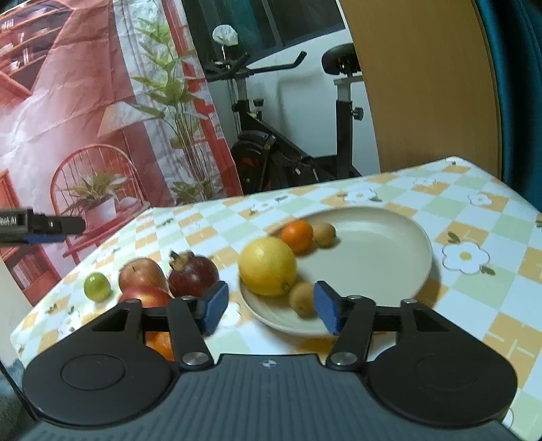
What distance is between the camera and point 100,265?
1.482ft

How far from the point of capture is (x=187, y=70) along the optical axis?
3.348 ft

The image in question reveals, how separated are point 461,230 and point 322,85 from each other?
1.145 meters

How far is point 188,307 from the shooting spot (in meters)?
0.089

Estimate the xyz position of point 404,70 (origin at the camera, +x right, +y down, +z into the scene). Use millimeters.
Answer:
(289, -325, 406)

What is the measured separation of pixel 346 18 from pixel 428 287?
56.8 centimetres

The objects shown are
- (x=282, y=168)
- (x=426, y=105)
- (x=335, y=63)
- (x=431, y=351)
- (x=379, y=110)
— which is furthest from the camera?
(x=282, y=168)

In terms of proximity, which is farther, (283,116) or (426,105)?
(283,116)

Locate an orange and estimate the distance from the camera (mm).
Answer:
(160, 343), 179 mm

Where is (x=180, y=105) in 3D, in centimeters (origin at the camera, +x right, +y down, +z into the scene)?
(-41.2, -55.4, 104.2)

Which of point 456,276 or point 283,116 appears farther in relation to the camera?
point 283,116

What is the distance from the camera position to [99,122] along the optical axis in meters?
0.803

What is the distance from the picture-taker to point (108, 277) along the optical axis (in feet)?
1.287

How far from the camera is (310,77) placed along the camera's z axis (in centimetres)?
115.0

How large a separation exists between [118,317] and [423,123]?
0.594 metres

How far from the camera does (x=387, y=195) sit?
36.8 cm

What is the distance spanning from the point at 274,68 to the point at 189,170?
2.284 ft

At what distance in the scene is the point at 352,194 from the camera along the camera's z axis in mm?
408
